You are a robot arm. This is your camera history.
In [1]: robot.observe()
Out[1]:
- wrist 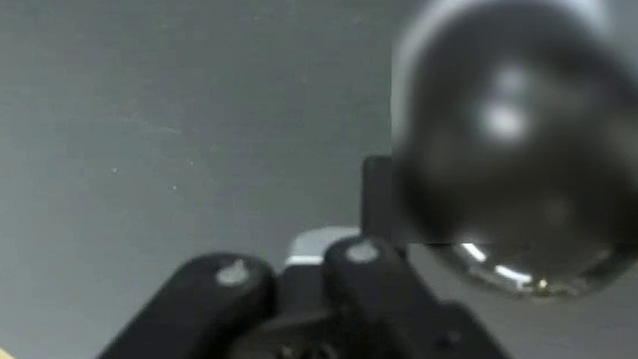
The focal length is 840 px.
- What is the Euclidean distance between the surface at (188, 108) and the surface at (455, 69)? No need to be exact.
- About 23 cm
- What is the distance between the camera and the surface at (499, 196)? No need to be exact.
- About 15 cm
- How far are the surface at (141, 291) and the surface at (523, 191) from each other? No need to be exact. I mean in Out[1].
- About 30 cm
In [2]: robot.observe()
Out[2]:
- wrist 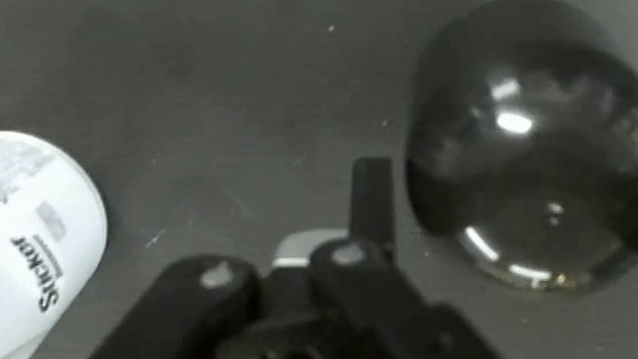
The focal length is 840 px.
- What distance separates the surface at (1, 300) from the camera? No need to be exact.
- About 19 cm
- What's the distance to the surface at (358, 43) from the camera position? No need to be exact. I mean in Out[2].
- About 22 cm
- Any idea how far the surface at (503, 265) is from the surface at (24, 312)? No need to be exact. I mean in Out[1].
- About 35 cm
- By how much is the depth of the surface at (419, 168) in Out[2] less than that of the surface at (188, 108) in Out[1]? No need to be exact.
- 21 cm
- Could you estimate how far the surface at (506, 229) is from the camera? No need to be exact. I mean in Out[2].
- About 16 cm
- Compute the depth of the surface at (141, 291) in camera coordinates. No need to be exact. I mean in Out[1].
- About 42 cm
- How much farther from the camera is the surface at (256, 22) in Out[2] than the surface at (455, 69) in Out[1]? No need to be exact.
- 6 cm
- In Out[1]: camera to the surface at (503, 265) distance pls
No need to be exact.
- About 16 cm
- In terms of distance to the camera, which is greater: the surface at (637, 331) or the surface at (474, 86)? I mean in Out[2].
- The surface at (637, 331)
